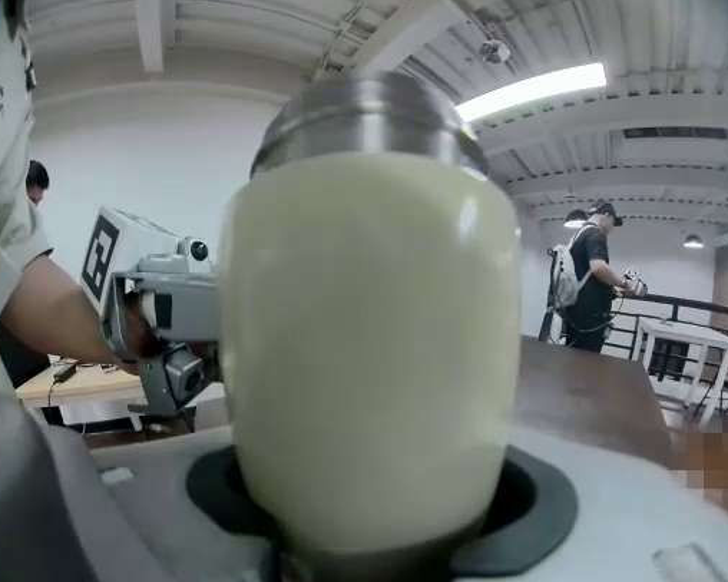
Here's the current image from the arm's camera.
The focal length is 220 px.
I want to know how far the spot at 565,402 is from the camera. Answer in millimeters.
339 millimeters
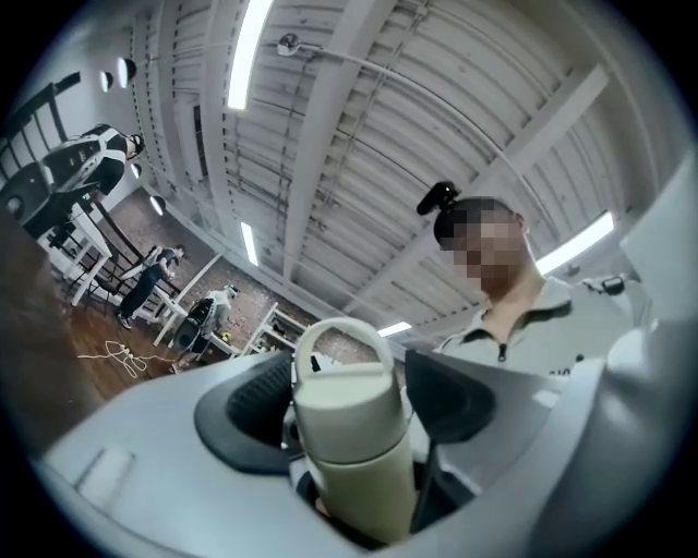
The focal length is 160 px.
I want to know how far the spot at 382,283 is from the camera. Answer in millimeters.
2425 millimeters
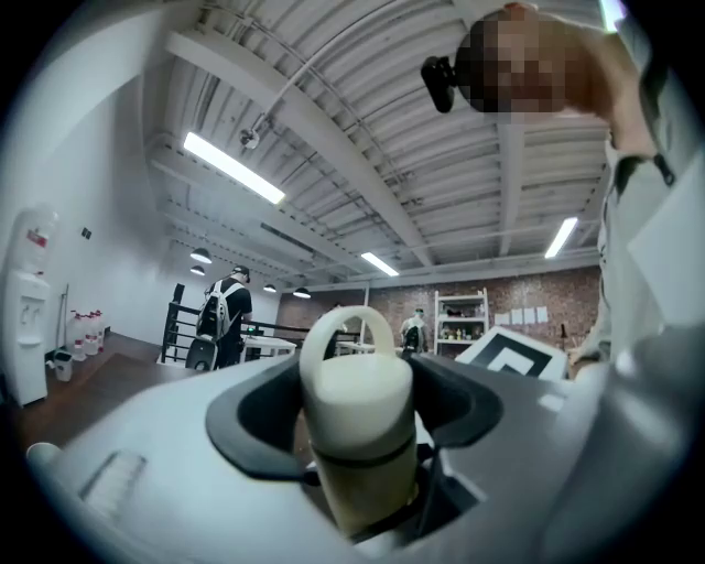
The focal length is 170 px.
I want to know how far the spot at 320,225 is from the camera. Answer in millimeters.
3001 millimeters
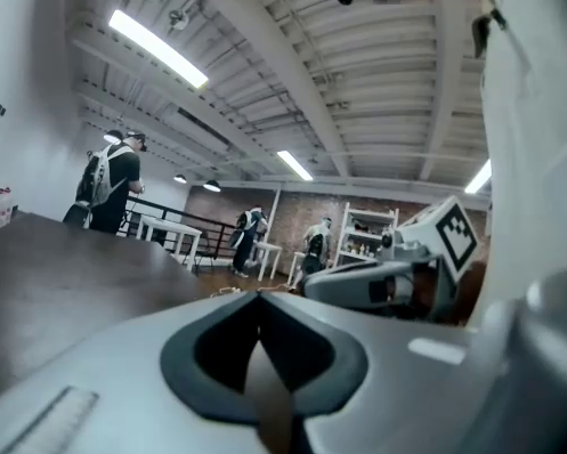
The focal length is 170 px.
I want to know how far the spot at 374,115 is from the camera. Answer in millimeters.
1987 millimeters
